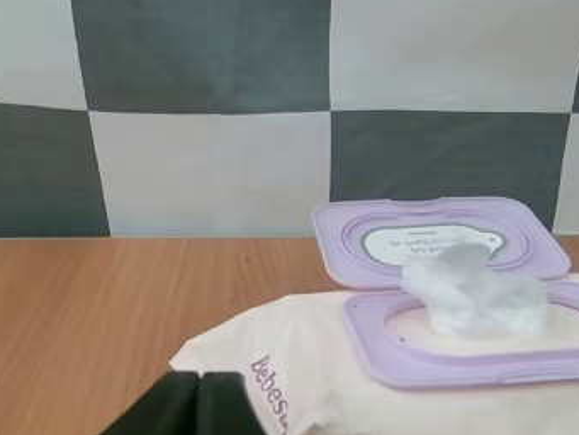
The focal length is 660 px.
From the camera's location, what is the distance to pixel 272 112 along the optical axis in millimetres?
426

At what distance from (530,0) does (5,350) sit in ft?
1.154

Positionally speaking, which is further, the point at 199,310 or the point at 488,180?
the point at 488,180

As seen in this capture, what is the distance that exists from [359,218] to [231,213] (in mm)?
167

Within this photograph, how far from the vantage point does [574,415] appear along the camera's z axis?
20.3 cm

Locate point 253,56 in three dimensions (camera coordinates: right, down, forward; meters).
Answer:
(-0.022, -0.099, 0.409)

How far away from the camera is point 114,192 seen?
0.449 metres

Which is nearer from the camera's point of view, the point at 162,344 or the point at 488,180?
the point at 162,344

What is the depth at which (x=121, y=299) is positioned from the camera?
376mm

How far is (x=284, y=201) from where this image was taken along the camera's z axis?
0.456m

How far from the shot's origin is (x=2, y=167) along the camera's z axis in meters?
0.432

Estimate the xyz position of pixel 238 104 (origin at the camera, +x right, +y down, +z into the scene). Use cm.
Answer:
(-3.3, -7.2, 42.3)

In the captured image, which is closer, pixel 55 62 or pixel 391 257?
pixel 391 257

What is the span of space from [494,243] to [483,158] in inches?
6.82

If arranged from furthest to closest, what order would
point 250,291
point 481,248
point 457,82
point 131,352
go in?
point 457,82 > point 250,291 > point 131,352 > point 481,248

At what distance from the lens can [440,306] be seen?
0.239 metres

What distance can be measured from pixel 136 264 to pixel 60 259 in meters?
0.050

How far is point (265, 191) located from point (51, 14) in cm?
17.3

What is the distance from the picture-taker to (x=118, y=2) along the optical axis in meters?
0.383

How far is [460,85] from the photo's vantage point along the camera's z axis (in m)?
0.421

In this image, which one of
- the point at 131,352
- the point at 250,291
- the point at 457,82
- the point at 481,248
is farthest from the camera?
the point at 457,82

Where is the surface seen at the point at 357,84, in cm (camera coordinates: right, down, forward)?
(4.2, -8.4, 41.9)

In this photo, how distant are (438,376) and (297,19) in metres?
0.253
